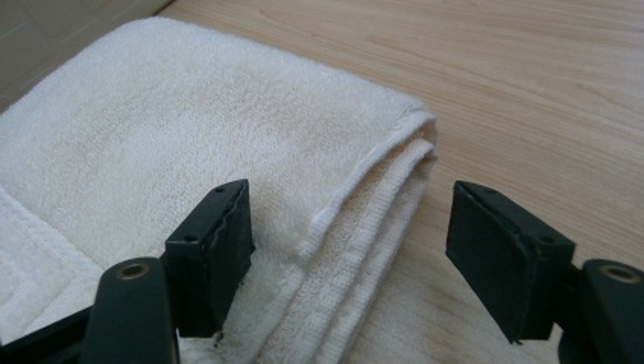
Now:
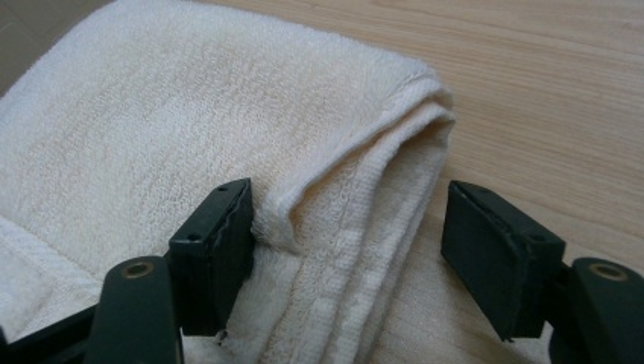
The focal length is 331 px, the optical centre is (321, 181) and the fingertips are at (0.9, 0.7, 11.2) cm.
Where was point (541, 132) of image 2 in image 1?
[505, 171]
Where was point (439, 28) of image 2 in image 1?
[426, 68]
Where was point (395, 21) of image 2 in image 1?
[389, 56]
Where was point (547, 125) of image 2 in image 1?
[510, 165]
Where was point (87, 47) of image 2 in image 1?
[117, 61]
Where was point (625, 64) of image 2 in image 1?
[576, 118]
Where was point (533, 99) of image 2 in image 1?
[501, 141]
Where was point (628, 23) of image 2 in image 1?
[580, 83]
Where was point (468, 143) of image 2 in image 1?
[443, 175]
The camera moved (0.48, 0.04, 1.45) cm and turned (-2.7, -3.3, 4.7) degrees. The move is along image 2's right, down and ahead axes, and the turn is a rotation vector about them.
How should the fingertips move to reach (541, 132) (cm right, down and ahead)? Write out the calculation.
In image 1: (505, 171)
Lens distortion: small
Corrected for the turn = (505, 171) rotated by (2.7, 3.3, -4.7) degrees = (529, 138)
Disparity in x = 529 - 541 = -12 px
Pixels from centre = 529 - 321 = 208 px
Depth = (focal length * move right - pixels from centre * move ahead) / disparity = (331 * 0.48 - 208 * 1.45) / (-12) = (158.88 - 301.6) / (-12) = -142.72 / (-12) = 11.9 cm
Right of the camera = (x - centre x) * depth / focal length = (541 - 321) * 11.9 / 331 = 7.9 cm
Down from the camera = (y - centre y) * depth / focal length = (132 - 181) * 11.9 / 331 = -1.8 cm
Offset = (right, down, depth) - fingertips = (7.9, -1.8, 11.9) - (0.9, 0.7, 11.2) = (7.0, -2.5, 0.7) cm
Is that point where the fingertips would close? no
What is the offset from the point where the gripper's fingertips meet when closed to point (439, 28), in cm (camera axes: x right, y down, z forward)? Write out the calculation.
In image 1: (426, 68)
Lens distortion: small, but there's too little parallax to triangulate reliably
Depth by eye: about 16.3 cm
Right of the camera = (x - centre x) * depth / focal length = (439 - 321) * 16.3 / 331 = 5.8 cm
Down from the camera = (y - centre y) * depth / focal length = (28 - 181) * 16.3 / 331 = -7.5 cm
Offset = (right, down, depth) - fingertips = (5.8, -7.5, 16.3) - (0.9, 0.7, 11.2) = (4.9, -8.2, 5.1) cm
Is that point where the fingertips would close? no
